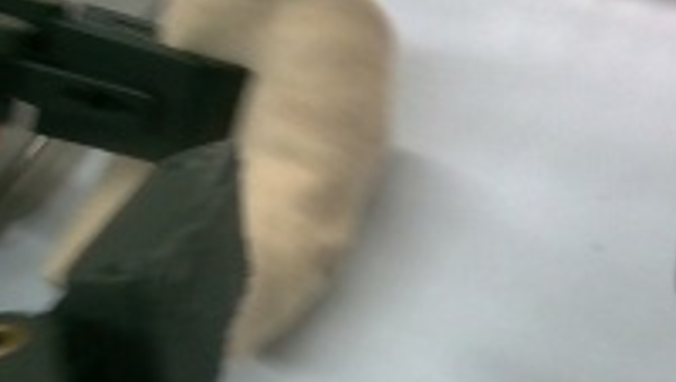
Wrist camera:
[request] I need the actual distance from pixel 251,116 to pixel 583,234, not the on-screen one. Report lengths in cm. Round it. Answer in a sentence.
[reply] The direct distance between pixel 251,116 and pixel 583,234 works out to 8cm.
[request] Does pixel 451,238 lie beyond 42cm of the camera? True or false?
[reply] False
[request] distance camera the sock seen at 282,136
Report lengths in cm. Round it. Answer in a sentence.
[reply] The estimated depth of the sock seen at 282,136 from the camera is 16cm.
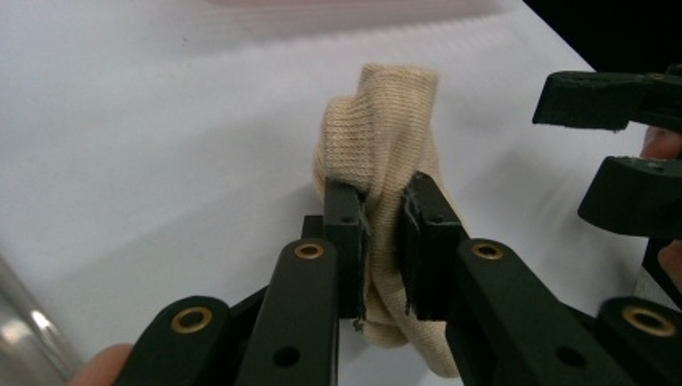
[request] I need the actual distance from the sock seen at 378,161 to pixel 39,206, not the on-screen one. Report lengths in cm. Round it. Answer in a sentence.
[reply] The direct distance between the sock seen at 378,161 and pixel 39,206 works out to 10cm.
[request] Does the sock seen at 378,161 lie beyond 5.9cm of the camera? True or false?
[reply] True
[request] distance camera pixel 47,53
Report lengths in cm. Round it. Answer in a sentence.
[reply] The estimated depth of pixel 47,53 from the camera is 12cm.
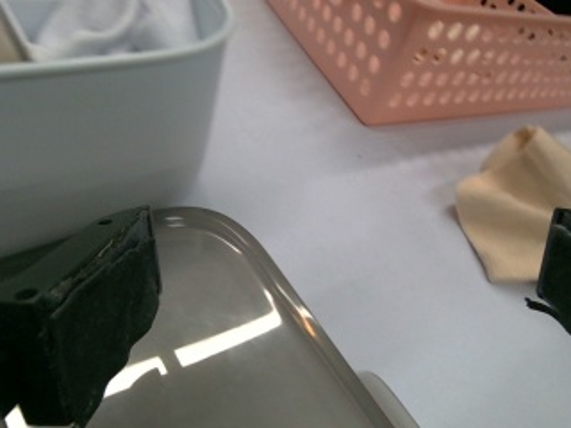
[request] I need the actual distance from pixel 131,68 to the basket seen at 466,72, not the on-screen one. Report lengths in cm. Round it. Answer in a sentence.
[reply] The direct distance between pixel 131,68 and the basket seen at 466,72 works out to 21cm.
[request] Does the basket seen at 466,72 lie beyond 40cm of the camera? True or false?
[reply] False
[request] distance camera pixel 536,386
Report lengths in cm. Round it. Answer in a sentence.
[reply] The estimated depth of pixel 536,386 from the camera is 16cm.
